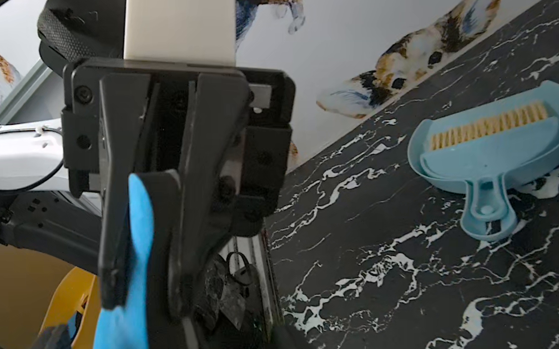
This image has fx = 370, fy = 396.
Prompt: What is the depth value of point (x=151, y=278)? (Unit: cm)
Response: 9.7cm

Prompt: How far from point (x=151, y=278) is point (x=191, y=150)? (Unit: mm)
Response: 38mm

